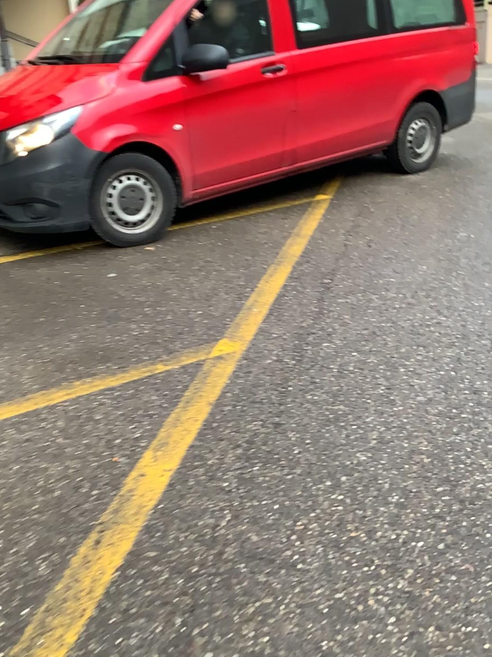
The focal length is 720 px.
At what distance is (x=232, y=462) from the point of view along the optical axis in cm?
243

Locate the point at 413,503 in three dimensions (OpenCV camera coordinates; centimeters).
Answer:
(51, 53, 216)

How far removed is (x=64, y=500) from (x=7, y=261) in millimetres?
3103

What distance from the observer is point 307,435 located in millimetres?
2574

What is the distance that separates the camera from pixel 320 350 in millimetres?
3273

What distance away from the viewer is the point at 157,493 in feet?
7.53

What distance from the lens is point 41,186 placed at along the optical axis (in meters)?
4.79

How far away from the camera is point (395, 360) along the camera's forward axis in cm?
313

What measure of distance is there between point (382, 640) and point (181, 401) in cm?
142

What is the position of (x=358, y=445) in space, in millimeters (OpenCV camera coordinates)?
(392, 409, 2490)

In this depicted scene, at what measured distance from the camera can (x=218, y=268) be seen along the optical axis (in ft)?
15.0

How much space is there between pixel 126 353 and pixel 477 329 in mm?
1661

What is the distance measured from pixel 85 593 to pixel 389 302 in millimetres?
2420

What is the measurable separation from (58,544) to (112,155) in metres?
3.46

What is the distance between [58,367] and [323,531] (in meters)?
1.67

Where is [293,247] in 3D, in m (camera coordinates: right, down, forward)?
(0.32, -0.54, 4.91)

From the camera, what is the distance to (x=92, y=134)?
4978 mm

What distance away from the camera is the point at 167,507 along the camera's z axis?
2.22 m
